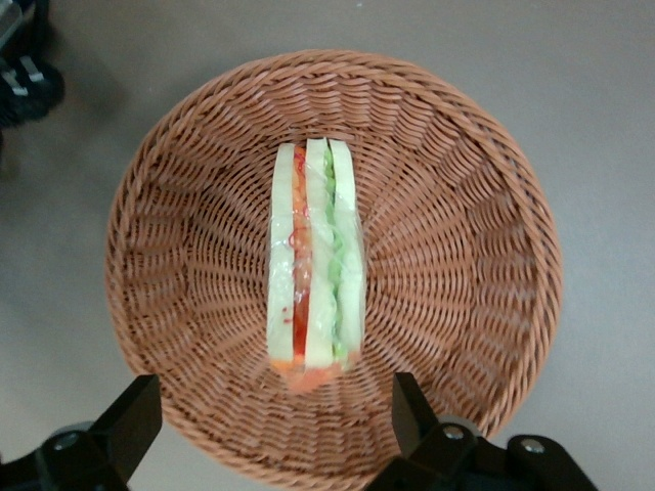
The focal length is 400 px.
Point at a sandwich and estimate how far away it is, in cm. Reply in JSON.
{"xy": [312, 266], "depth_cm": 20.6}
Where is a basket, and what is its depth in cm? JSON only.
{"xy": [461, 257], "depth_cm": 28.3}
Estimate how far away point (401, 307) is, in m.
0.29
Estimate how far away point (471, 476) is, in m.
0.09
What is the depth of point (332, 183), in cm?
24.1
